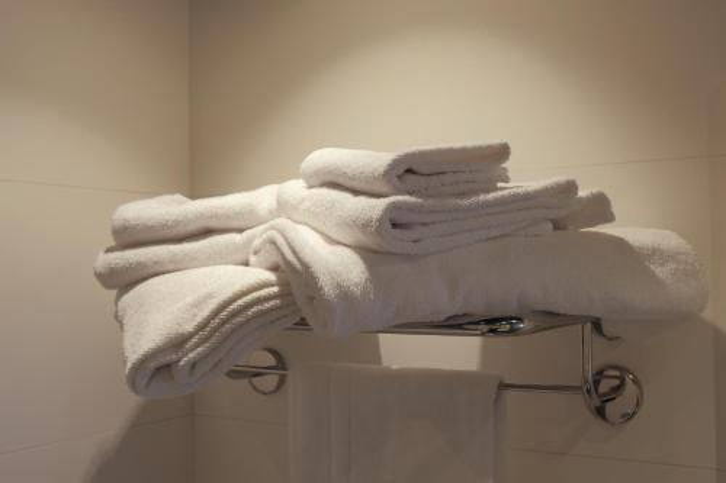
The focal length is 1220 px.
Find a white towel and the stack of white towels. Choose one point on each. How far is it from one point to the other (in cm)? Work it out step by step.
White towel: pixel (485, 276), depth ≈ 154.5 cm
Stack of white towels: pixel (373, 257), depth ≈ 148.2 cm
Gap in the image plane ≈ 14.5 cm
Depth gap = 154.5 − 148.2 = 6.3 cm
Straight-line distance = √(gap in the image plane² + depth gap²) = √(14.5² + 6.3²) = 15.8 cm
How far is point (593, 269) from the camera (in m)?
1.593
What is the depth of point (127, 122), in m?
2.186
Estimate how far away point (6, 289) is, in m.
1.938
